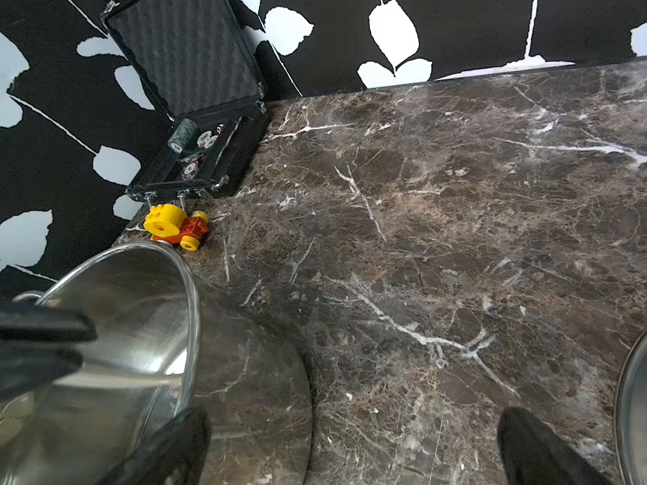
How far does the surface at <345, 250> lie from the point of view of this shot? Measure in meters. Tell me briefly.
Relative to the camera, the surface at <345, 250> sits at a depth of 0.387 meters.

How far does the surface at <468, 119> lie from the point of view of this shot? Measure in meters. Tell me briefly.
Relative to the camera, the surface at <468, 119> sits at a depth of 0.405 meters.

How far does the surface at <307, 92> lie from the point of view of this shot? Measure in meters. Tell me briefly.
Relative to the camera, the surface at <307, 92> sits at a depth of 0.661 meters.

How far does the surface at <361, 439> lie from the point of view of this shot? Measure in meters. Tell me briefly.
Relative to the camera, the surface at <361, 439> sits at a depth of 0.273 meters.

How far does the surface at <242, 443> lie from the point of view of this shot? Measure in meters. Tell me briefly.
Relative to the camera, the surface at <242, 443> sits at a depth of 0.206 meters.

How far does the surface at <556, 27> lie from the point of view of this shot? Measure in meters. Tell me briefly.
Relative to the camera, the surface at <556, 27> sits at a depth of 0.376 meters.

